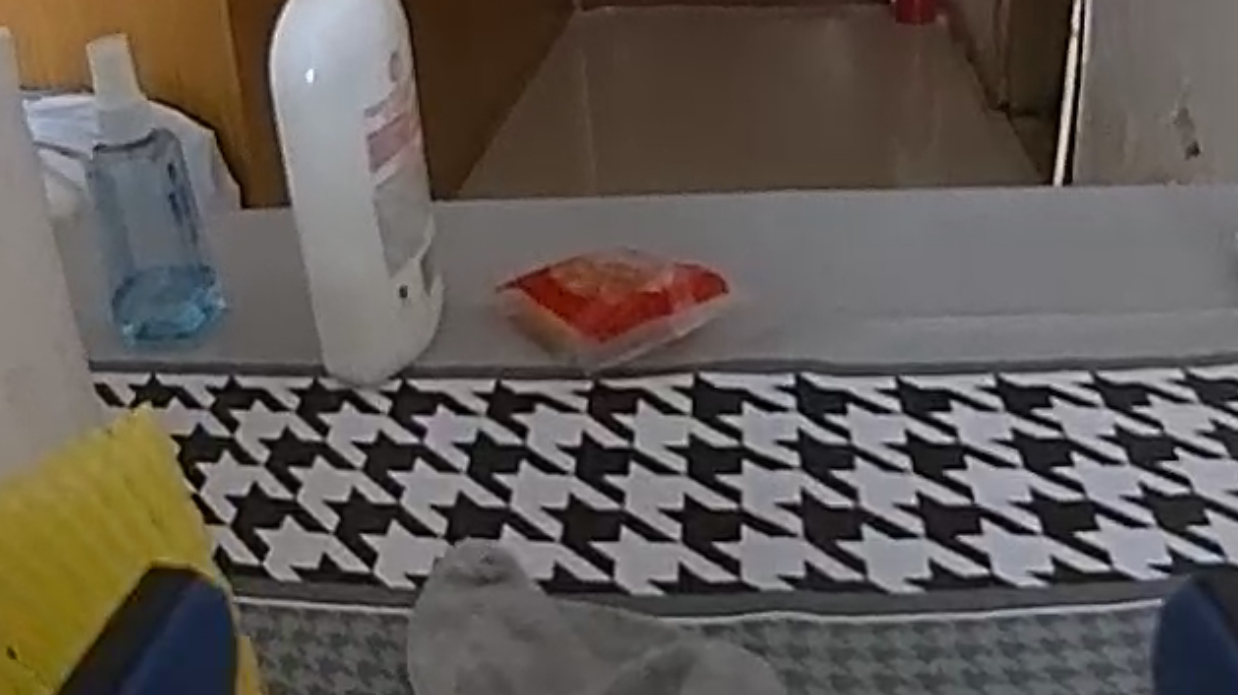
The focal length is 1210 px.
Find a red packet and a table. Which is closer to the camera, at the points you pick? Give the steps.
Red packet: at (611, 302), depth ~ 43.7 cm
Table: at (888, 260), depth ~ 50.9 cm
Compare the depths: 43.7 < 50.9
Answer: red packet
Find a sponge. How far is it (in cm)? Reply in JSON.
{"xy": [61, 607], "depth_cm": 19.7}
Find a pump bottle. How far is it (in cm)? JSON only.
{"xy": [349, 164], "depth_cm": 40.2}
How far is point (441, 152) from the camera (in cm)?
243.5
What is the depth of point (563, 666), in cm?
28.5
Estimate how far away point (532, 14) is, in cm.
332.5
